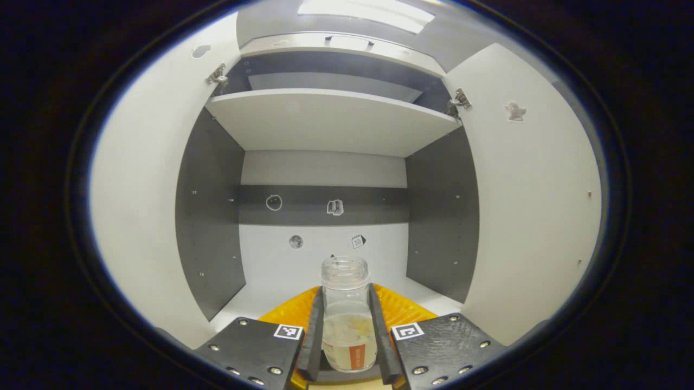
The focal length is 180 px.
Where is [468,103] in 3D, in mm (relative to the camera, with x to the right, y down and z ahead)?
(253, -221, 237)

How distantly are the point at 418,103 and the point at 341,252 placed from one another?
21.37 inches

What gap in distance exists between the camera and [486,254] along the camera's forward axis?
22.3cm

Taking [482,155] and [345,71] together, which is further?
[345,71]

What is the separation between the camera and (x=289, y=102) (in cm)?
24.6

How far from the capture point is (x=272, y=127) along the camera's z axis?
327 mm

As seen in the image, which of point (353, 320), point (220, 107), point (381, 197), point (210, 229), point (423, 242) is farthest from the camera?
point (381, 197)

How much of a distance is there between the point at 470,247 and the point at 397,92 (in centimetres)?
48.1

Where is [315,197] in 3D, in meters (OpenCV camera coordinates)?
(-0.083, -0.001, 0.463)

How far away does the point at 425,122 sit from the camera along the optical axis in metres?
0.305

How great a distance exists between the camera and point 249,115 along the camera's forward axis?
0.870 ft

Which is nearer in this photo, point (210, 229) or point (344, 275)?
point (344, 275)

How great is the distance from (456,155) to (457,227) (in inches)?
7.02

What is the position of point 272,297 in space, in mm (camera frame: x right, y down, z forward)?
(-199, 311, 370)

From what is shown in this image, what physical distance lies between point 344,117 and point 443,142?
0.249 meters

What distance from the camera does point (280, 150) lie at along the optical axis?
459mm

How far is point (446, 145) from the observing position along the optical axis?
0.347m

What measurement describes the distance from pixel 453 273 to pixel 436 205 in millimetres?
196

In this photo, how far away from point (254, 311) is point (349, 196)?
0.425m

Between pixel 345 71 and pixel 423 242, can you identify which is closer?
pixel 345 71

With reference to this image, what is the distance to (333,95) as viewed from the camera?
0.236 metres

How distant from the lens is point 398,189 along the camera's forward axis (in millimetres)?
520

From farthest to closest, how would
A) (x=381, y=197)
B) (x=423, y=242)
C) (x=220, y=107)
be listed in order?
(x=381, y=197) > (x=423, y=242) > (x=220, y=107)
